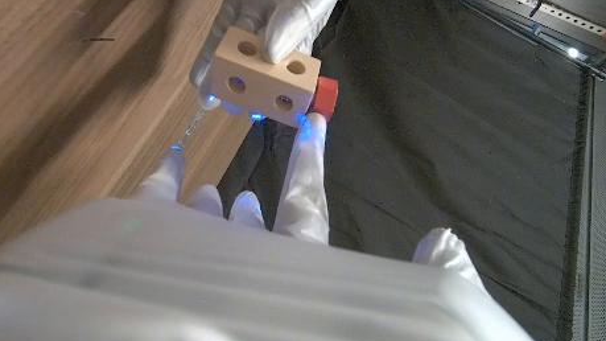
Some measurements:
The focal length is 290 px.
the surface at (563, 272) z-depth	754 mm
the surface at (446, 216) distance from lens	735 mm
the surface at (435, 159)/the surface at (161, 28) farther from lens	The surface at (435, 159)
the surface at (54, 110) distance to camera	185 mm
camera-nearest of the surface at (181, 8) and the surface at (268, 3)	The surface at (268, 3)
